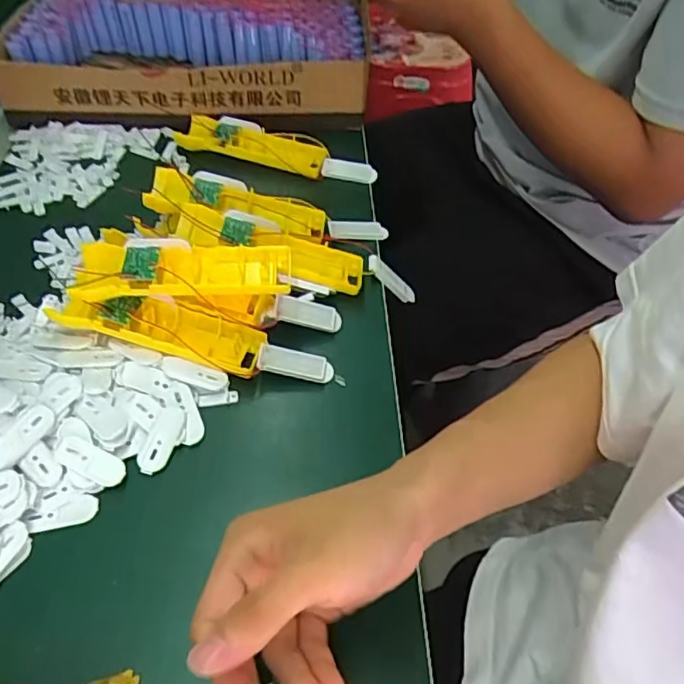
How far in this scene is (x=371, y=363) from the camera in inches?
19.03

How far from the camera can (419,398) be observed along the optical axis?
0.976m

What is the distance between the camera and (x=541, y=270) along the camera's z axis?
739mm

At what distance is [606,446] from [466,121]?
58.0 centimetres

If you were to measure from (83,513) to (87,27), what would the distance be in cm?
61.0

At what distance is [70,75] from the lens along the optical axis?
59.4 centimetres

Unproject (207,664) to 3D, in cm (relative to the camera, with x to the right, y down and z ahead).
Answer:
(-5.2, 12.4, 23.0)

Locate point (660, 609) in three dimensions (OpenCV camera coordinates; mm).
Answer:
(162, 136, 305)

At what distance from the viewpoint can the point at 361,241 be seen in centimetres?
56.2

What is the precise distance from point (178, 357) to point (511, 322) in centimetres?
47.7

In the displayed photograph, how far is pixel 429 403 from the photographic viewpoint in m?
0.987

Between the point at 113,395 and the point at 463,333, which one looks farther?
the point at 463,333

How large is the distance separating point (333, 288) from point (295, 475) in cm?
16.3

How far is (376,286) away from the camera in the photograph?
0.526 meters

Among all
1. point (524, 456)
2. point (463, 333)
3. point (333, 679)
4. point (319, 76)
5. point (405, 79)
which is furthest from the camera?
point (405, 79)

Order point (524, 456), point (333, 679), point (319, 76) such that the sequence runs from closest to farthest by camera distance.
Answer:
point (333, 679), point (524, 456), point (319, 76)

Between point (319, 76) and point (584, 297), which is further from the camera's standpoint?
point (584, 297)

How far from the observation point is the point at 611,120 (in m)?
0.530

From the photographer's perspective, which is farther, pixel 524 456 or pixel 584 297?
pixel 584 297

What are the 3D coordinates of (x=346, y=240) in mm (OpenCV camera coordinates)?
(4, -94, 556)

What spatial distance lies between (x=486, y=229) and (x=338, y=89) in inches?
9.47

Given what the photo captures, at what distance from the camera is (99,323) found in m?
0.442

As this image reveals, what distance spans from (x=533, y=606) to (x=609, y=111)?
0.418 meters
